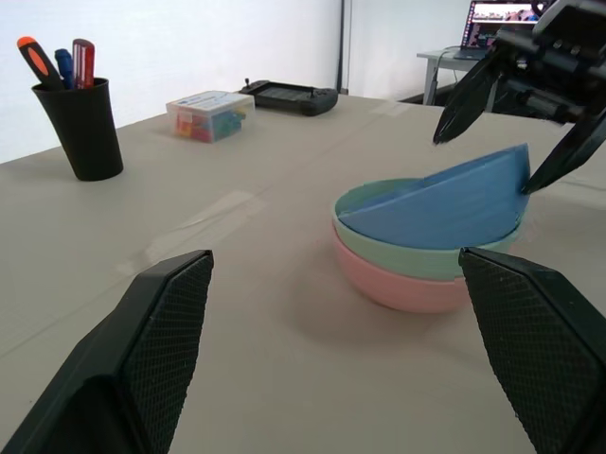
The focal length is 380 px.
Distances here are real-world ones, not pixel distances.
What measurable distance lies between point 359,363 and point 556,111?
0.693 ft

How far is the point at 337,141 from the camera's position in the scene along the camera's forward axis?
0.620 metres

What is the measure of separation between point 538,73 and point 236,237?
11.19 inches

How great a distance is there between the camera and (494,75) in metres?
0.258

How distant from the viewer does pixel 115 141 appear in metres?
0.526

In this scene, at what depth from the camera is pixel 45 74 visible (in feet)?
1.498

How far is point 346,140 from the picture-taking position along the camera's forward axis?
0.619 meters

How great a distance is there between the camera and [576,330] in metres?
0.061

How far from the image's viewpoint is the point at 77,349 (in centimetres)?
6.1

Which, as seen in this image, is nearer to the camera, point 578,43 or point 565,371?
point 565,371

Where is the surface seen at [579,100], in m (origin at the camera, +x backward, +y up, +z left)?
(-0.234, 0.082, -0.175)

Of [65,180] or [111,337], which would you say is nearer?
[111,337]

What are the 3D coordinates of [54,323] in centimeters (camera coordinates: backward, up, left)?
(-29.0, -7.5, 19.5)

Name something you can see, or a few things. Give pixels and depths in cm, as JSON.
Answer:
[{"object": "pink bowl", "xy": [398, 288], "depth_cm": 25.3}, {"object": "blue bowl", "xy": [445, 209], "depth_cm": 23.7}, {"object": "green bowl", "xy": [417, 258], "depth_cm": 23.4}]

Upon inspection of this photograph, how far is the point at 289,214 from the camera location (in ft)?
1.367

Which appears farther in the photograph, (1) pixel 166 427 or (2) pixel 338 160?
(2) pixel 338 160

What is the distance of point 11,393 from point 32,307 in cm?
8.6
